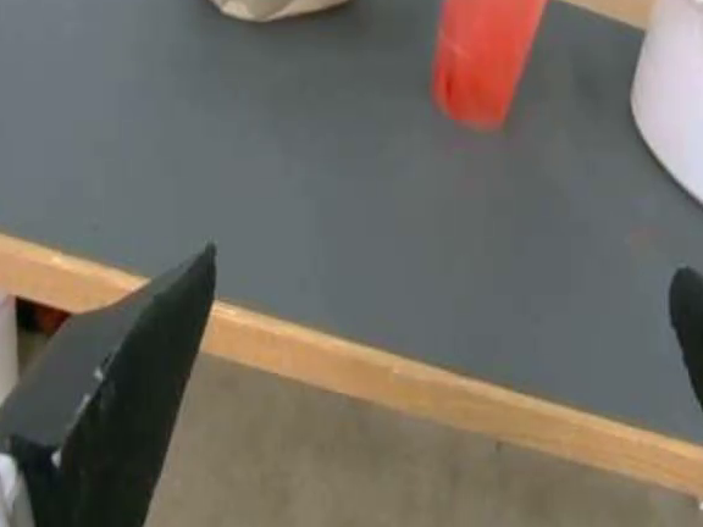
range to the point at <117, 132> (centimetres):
31.9
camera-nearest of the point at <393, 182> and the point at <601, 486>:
point at <393, 182>
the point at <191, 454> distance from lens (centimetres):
111.2
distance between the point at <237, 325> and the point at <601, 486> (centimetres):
114.4
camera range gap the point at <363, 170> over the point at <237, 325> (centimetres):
7.7
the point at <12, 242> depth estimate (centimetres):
26.4
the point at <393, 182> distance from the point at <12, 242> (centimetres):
18.7
